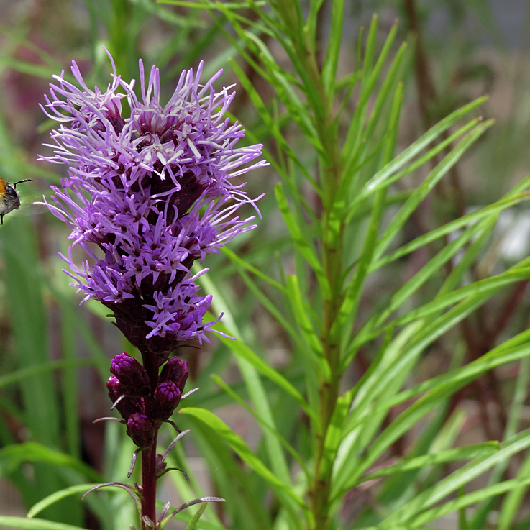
how wide would u say the purple floret at column 147, row 195 is
Tell me briefly.

Around 4.1 centimetres, I'd say.

Roughly how far is the purple floret at column 147, row 195 from the unopened flower bud at column 131, row 375 in the actual scene? Tell me briefly.

~3.3 centimetres

